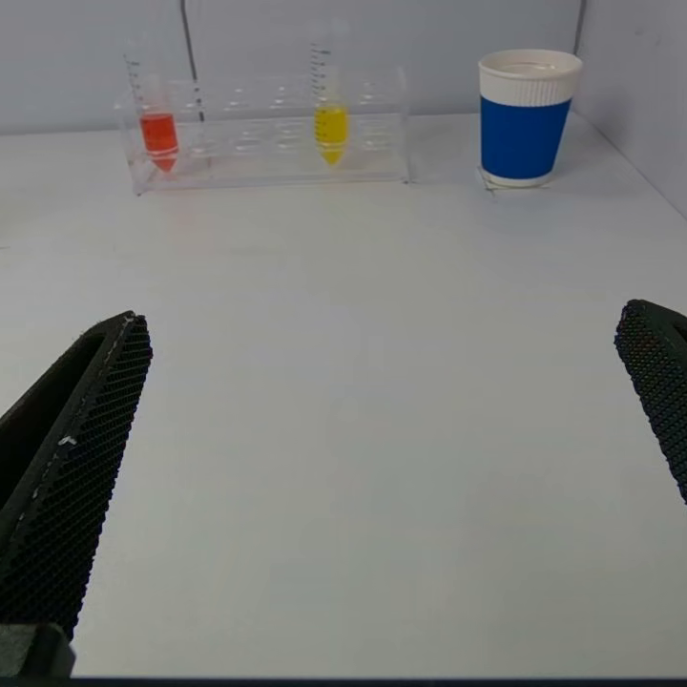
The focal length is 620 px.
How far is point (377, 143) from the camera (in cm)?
56.3
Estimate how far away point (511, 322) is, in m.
0.36
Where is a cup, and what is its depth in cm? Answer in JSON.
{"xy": [528, 77], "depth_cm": 44.3}
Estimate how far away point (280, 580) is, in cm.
23.8
